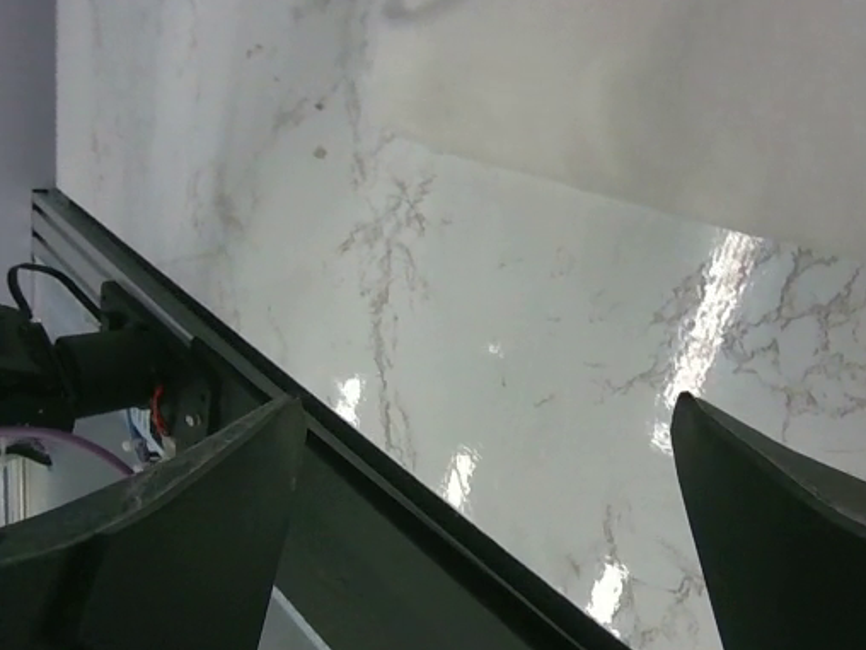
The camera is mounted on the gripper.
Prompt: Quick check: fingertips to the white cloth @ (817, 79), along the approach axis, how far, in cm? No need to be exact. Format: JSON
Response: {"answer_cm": 10}

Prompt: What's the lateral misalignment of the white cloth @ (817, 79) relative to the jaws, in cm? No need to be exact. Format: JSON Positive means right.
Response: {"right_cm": 10}

